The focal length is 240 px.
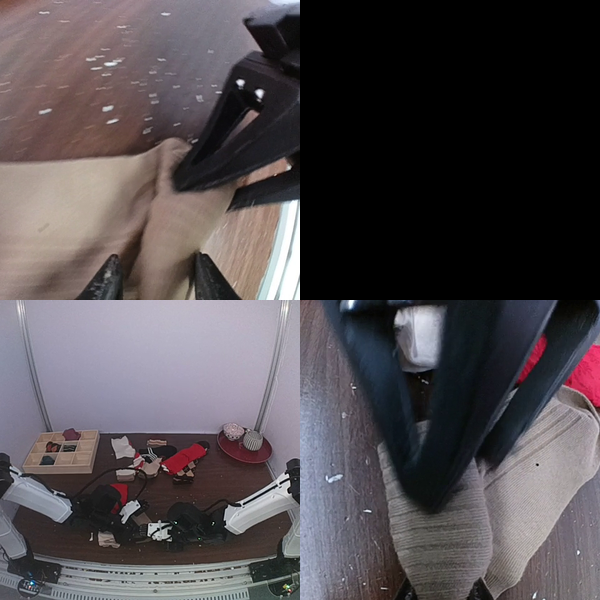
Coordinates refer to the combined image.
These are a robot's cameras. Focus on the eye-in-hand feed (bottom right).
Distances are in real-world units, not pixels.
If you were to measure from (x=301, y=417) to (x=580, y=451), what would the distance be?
166 mm

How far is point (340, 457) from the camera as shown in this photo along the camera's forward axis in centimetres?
10.5

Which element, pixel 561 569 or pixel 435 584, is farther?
pixel 561 569

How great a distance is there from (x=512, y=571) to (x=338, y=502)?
93 mm

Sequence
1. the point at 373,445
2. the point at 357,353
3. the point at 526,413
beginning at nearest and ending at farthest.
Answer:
the point at 357,353
the point at 526,413
the point at 373,445

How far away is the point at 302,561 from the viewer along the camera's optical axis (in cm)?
8.4

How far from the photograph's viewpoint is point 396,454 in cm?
7.3

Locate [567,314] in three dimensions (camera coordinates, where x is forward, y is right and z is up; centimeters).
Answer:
(6.9, 4.1, 4.7)

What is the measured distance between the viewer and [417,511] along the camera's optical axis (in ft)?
0.263

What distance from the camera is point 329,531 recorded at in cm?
9.3

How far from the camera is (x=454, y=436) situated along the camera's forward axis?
52 mm

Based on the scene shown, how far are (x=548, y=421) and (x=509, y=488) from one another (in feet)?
0.167

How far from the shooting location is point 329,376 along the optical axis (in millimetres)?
114

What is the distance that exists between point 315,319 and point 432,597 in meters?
0.159

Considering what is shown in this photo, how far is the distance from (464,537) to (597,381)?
7.82 inches

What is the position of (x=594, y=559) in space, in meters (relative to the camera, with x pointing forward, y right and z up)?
(0.142, 0.105, -0.078)

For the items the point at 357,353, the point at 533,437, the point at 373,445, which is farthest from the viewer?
the point at 533,437

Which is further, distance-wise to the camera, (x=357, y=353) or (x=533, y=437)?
(x=533, y=437)

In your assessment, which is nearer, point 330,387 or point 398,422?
point 398,422

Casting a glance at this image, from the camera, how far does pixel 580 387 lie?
0.179 m

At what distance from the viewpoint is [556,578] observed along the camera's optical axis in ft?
0.415

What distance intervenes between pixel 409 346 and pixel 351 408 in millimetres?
44

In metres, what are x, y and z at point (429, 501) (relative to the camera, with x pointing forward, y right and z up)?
(0.074, -0.006, -0.016)
